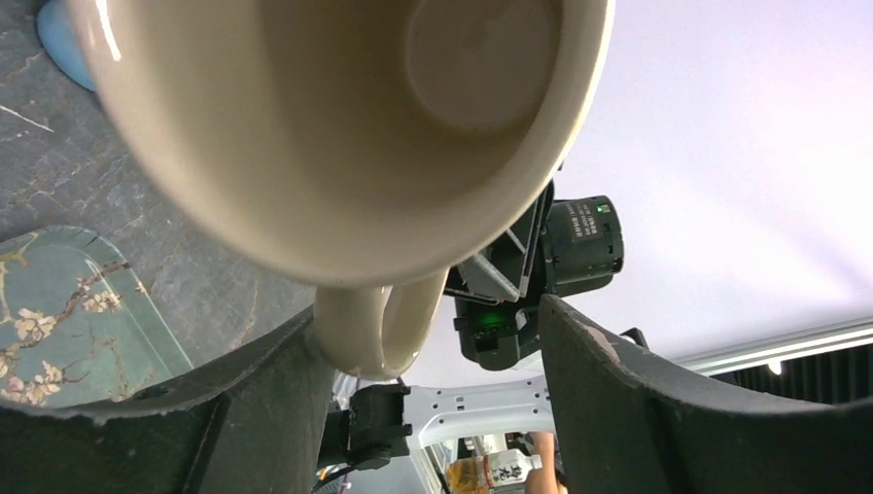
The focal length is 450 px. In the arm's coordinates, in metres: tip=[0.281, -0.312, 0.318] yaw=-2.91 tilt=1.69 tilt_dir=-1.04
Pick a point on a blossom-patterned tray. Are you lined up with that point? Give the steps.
Blossom-patterned tray: at (89, 345)
Spot straight below the gripper: left of the image
Offset right in the image ≈ 0.038 m
Offset up in the image ≈ 0.130 m
Image right, in the arm's axes = (cos(yaw), sin(yaw)) = (cos(-2.91), sin(-2.91)) = (-0.973, -0.230)
Image up, in the arm's axes = (-sin(yaw), cos(yaw)) = (0.230, -0.973)
Move = offset right × image right + offset up × image up = 0.038 × (-0.973, -0.230) + 0.130 × (0.230, -0.973) = (-0.007, -0.135) m
Goal = tip + move = (0.281, -0.312) + (-0.007, -0.135) = (0.274, -0.447) m
Length of the move = √((-0.007)² + (-0.135)²) = 0.135 m
Lined up (within 0.02 m)? 0.135 ≥ 0.02, so no
